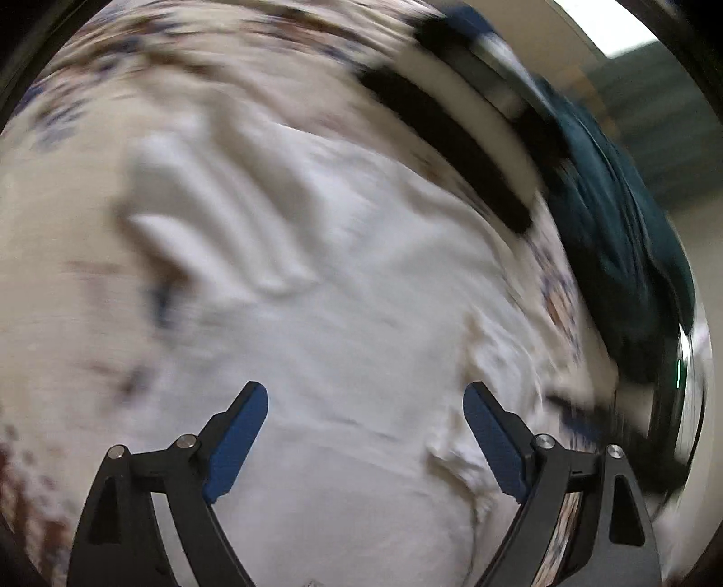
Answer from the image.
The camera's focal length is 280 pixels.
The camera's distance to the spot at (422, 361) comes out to 20.5 cm.
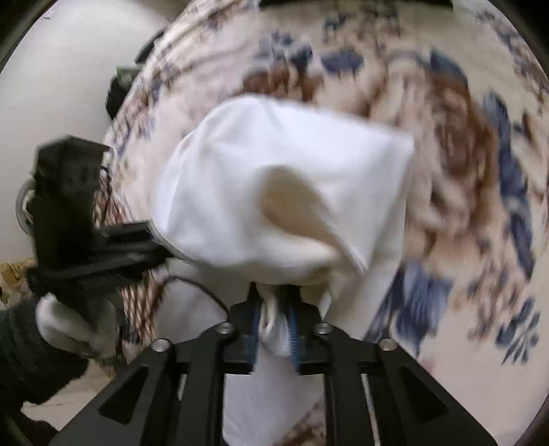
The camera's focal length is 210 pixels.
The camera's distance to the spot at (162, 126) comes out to 30.3 cm.
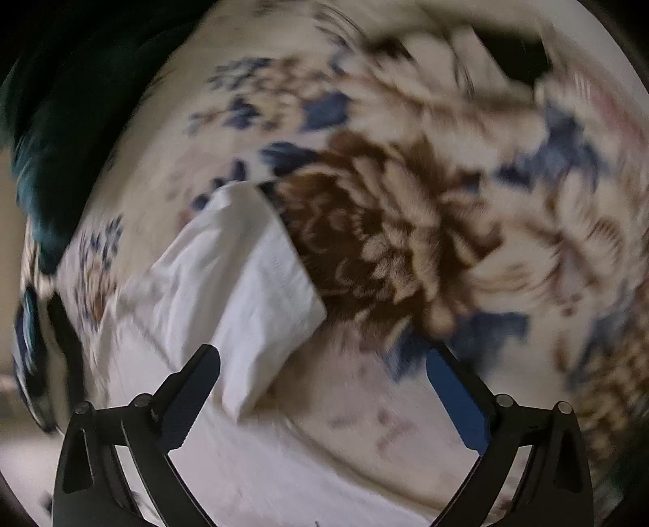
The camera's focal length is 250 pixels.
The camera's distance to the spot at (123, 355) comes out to 19.1 cm.
